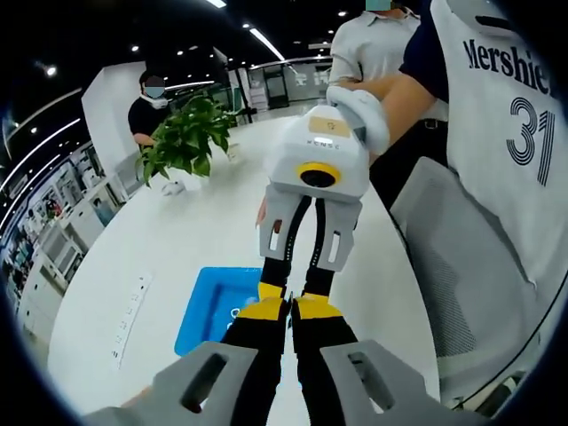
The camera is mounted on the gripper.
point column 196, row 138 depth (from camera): 47.8 cm
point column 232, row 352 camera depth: 5.1 cm
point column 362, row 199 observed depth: 46.2 cm
